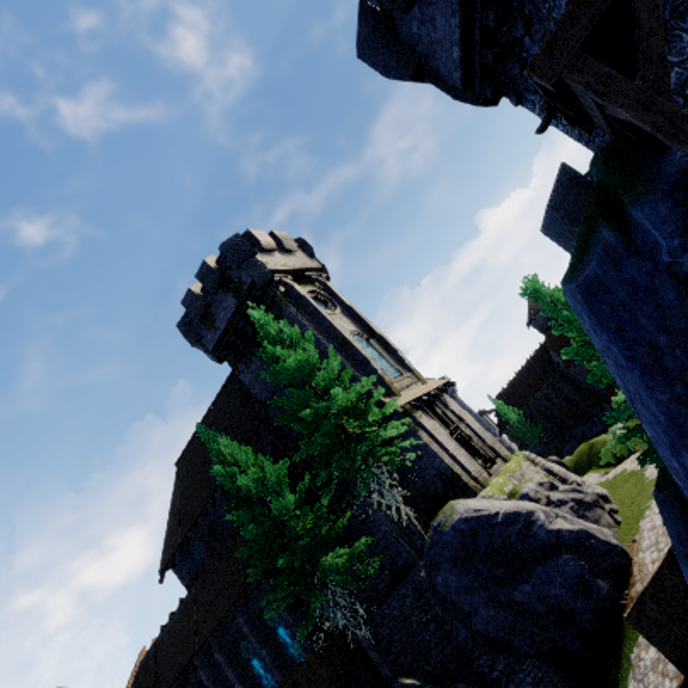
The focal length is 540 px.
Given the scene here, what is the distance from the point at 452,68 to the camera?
11.3 meters

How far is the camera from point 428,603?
82.1 ft

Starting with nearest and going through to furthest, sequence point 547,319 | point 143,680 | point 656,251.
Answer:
1. point 656,251
2. point 143,680
3. point 547,319

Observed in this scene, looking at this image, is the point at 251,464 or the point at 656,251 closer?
the point at 656,251

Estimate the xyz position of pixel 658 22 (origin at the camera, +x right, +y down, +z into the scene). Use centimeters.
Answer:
(325, -332, 506)

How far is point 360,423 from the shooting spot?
24.4 meters

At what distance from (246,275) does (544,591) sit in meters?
21.9

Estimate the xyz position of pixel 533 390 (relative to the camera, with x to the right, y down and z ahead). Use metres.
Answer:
(23.34, 5.42, 65.94)

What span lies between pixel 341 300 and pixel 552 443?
39804 millimetres

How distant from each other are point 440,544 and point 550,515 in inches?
180

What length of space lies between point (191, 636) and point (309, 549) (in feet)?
46.0

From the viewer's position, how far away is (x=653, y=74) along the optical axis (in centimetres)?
516

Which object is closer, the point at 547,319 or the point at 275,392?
the point at 275,392

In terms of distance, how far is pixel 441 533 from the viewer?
72.2ft

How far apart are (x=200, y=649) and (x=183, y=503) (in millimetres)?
9038

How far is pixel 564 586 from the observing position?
20644 millimetres

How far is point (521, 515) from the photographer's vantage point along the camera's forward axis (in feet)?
71.5

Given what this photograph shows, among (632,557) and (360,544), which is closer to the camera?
(632,557)

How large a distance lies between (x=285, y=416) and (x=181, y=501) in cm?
1922

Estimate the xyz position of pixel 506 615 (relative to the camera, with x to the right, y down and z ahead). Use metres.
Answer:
(6.18, 9.99, 21.29)

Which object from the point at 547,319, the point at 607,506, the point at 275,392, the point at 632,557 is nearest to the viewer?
the point at 632,557

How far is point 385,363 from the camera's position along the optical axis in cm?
3247

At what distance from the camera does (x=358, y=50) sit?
12.8 m
